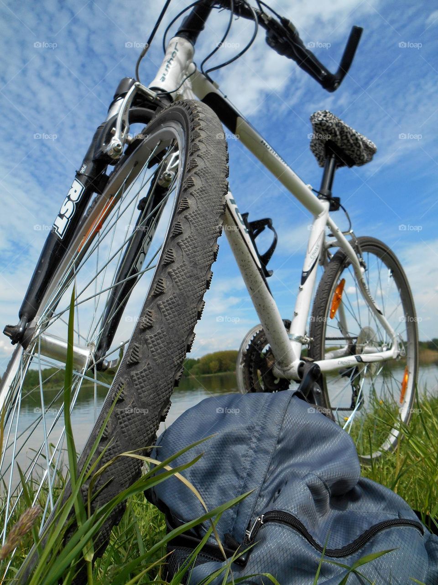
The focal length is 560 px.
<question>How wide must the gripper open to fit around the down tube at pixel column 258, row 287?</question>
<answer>The down tube at pixel column 258, row 287: about 0.039 meters.</answer>
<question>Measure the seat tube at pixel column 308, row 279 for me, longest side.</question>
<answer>Around 0.382 meters long.</answer>
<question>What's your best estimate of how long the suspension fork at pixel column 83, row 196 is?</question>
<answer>Around 0.485 meters long.</answer>
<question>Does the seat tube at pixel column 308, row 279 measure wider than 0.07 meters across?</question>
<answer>No</answer>
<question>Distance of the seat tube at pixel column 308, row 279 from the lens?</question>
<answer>It's about 1.359 meters away.</answer>
